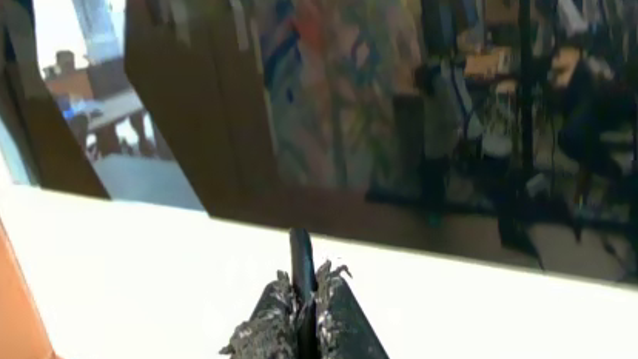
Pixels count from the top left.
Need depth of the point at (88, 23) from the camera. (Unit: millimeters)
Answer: About 673mm.
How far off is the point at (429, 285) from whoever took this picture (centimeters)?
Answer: About 51.0cm.
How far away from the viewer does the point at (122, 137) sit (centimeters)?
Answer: About 73.9cm.
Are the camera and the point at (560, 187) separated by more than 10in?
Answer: Yep.
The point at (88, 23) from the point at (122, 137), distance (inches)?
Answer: About 6.8in.
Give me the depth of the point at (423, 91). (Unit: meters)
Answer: About 0.479m.
